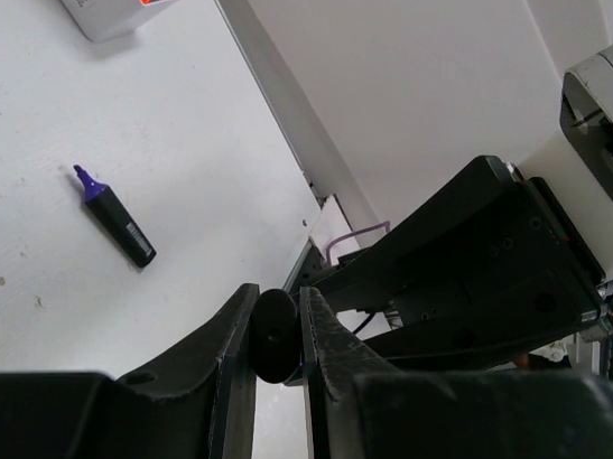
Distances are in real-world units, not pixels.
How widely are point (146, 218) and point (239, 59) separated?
411 millimetres

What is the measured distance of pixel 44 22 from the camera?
38.0 centimetres

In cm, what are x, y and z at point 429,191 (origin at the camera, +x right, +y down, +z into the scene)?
(24.9, -7.5, 89.5)

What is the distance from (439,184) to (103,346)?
28.48 inches

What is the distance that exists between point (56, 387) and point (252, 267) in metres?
0.519

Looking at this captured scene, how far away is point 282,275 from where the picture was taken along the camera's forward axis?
24.04 inches

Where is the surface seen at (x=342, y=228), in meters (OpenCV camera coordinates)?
(0.071, -0.001, 0.881)

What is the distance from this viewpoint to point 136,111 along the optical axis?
45.0cm

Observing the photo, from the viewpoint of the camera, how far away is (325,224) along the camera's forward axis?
0.810 metres

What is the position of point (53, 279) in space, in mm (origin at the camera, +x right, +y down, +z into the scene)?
(-181, 36, 307)

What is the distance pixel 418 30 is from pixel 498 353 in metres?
0.733

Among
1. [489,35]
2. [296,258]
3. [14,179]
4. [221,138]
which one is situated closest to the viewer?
[14,179]

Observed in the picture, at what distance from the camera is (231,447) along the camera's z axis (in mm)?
67

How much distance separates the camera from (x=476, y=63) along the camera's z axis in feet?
2.582

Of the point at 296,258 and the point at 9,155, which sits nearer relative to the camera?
the point at 9,155

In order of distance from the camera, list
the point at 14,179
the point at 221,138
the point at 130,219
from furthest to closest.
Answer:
the point at 221,138 > the point at 130,219 > the point at 14,179

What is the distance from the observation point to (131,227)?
372mm

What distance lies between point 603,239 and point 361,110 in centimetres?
71.8

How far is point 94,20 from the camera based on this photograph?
41.0 centimetres

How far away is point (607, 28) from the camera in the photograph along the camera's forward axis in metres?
0.762

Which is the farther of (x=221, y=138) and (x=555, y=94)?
(x=555, y=94)

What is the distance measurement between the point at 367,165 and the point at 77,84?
0.593m

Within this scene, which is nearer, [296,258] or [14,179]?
[14,179]
